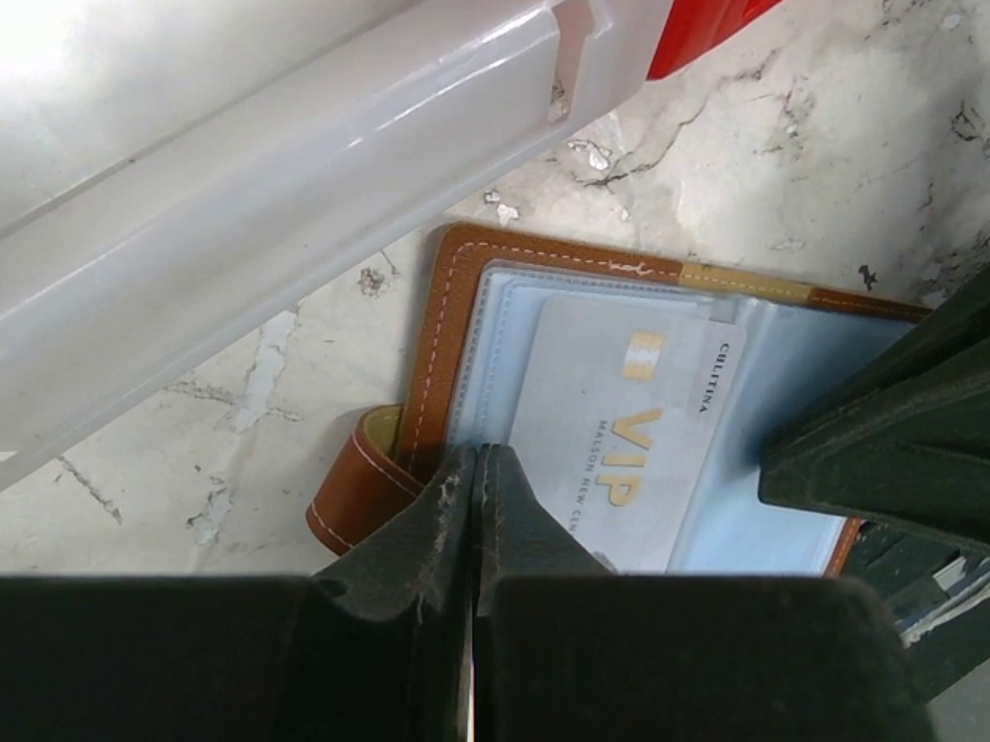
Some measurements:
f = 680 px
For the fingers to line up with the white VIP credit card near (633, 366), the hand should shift 3 cm to the right.
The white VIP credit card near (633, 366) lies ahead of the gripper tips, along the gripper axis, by 2 cm.
